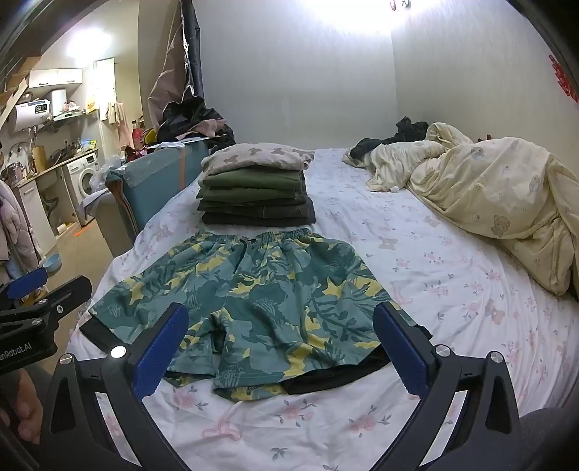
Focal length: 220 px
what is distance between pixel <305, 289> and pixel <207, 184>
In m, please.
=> about 0.374 m
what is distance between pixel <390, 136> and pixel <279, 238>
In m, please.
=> about 1.645 m
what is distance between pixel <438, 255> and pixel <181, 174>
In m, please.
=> about 0.990 m
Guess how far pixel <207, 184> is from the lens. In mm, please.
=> about 556 mm
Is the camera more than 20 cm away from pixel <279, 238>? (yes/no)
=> yes
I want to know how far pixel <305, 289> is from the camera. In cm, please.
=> about 38.8 cm
